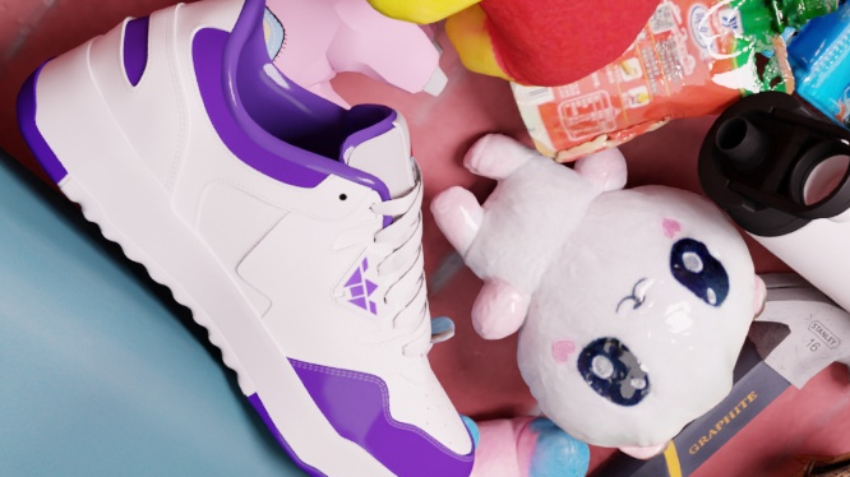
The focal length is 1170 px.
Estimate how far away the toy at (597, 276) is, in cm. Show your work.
Edges: (439, 193), (729, 392)
Actual span: about 17.9 cm
Apparent span = sqrt((729 - 439)^2 + (392 - 193)^2) = 352 px
Depth = focal length * actual span / apparent span = 1170 * 17.9 / 352 = 59.5 cm
